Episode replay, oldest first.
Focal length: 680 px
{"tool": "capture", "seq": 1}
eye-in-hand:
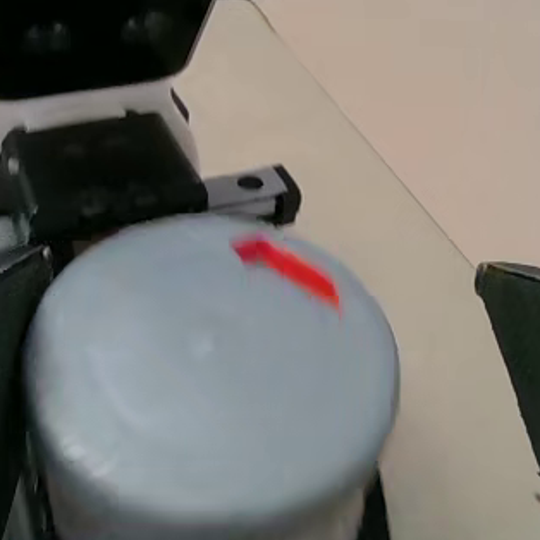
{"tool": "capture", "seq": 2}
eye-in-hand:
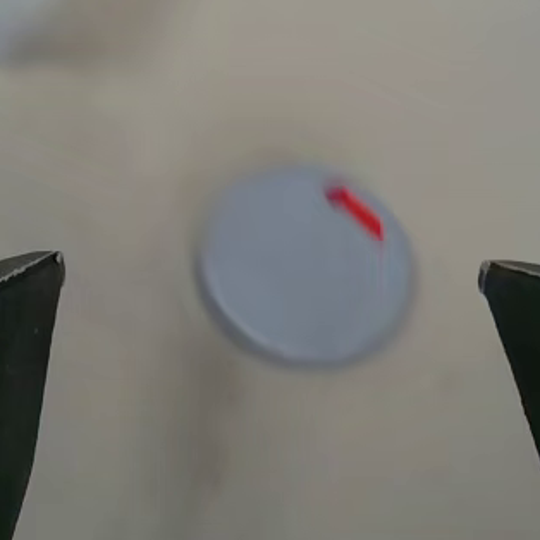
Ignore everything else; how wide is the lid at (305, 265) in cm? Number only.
5.7
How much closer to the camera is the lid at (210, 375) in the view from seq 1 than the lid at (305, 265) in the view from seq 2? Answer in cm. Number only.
9.5
